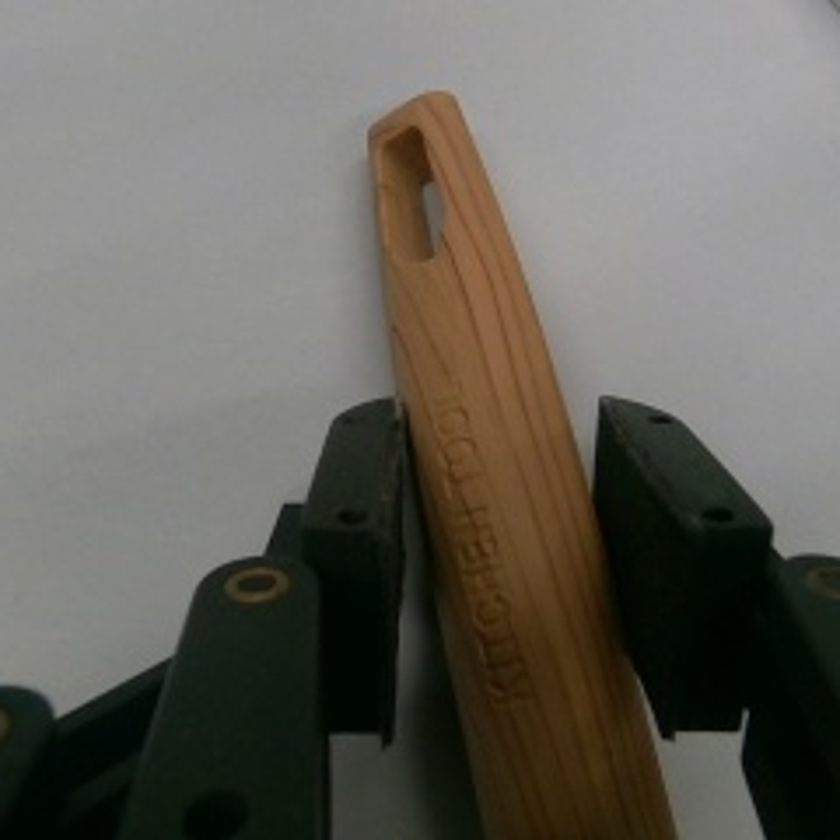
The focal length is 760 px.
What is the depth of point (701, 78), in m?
0.131
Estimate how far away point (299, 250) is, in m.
0.119
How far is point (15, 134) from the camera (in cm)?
12.2
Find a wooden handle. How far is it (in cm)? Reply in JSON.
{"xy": [561, 754], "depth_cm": 8.0}
